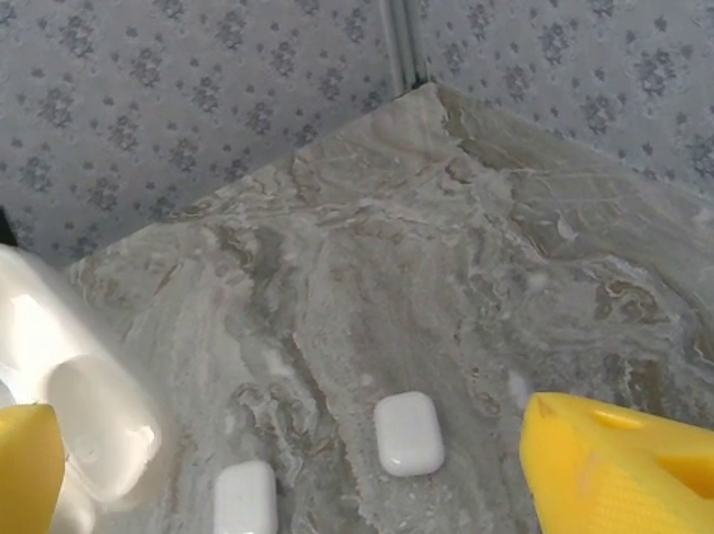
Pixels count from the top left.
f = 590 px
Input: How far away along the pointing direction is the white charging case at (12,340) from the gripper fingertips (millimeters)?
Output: The white charging case at (12,340): 20 millimeters.
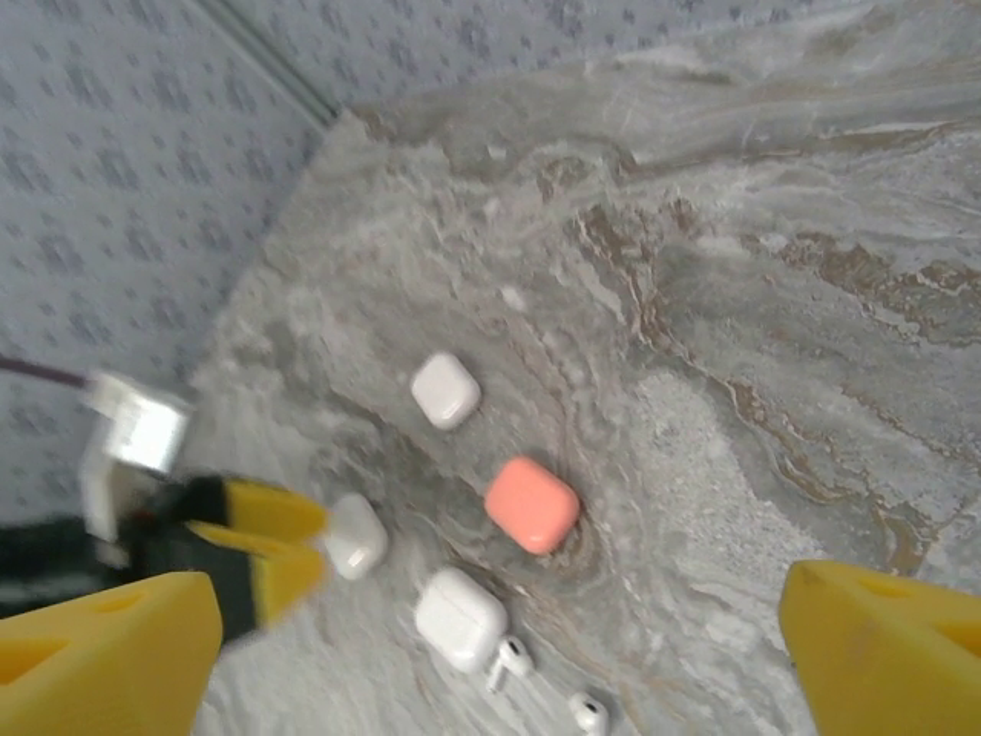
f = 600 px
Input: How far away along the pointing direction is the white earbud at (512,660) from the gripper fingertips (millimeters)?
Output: The white earbud at (512,660): 157 millimeters.
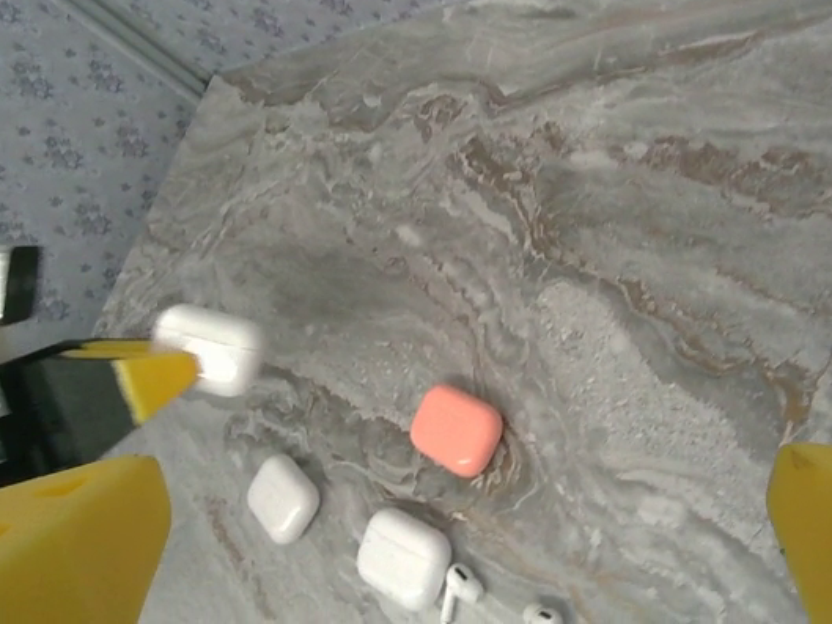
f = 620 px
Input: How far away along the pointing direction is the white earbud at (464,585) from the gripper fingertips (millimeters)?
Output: The white earbud at (464,585): 154 millimeters.
